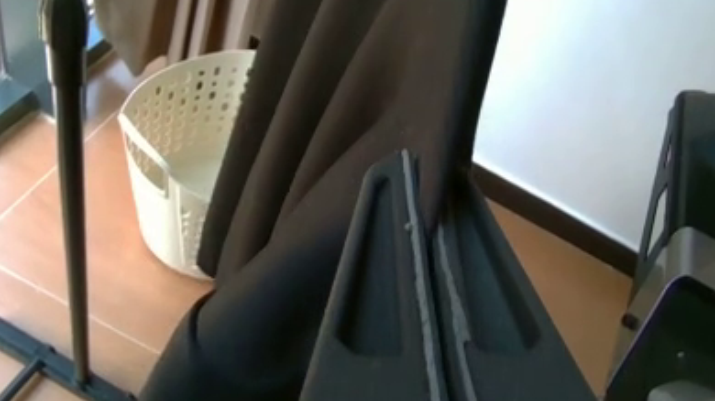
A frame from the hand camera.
### Camera-to-point (560, 240) range? Measure in m.
~1.64 m

### Camera-to-point (257, 2) range? Measure in m.
~1.36 m

### Camera-to-point (637, 165) range? Measure in m.
~1.42 m

### Camera-to-point (101, 22) range? Measure in m.
~1.36 m

### Camera-to-point (109, 121) range? Measure in m.
~1.43 m

### Camera-to-point (70, 43) range? Measure in m.
~0.45 m

### Camera distance of point (539, 224)? Measure in m.
~1.65 m

### Measure point (257, 2) to point (539, 224), straight line. Measure in m.
~0.94 m

